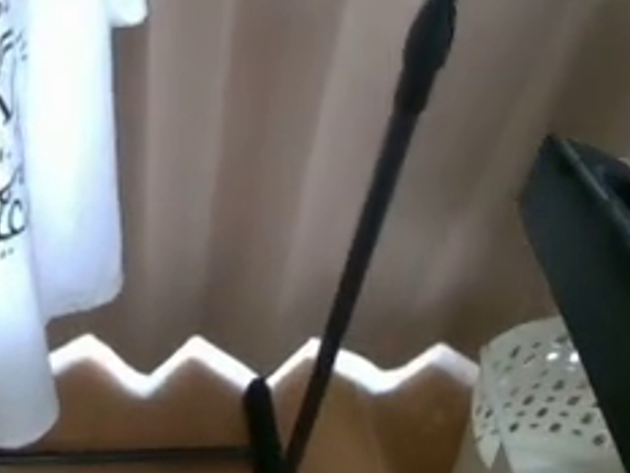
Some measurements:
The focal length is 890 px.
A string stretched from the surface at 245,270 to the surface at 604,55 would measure 0.51 meters.
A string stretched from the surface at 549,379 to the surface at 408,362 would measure 0.27 meters.
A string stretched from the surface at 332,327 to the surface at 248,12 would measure 0.34 meters.
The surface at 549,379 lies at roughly 1.29 meters from the camera.
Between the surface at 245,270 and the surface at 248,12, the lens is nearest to the surface at 248,12.
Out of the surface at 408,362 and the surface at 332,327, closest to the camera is the surface at 332,327.
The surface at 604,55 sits 1.06 meters from the camera.
